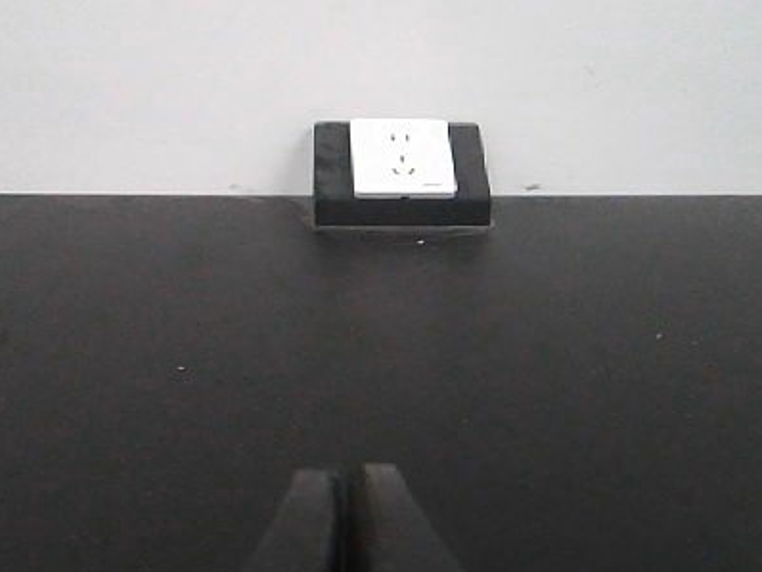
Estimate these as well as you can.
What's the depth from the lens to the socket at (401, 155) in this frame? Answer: About 0.782 m from the camera.
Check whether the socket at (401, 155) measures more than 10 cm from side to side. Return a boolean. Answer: false
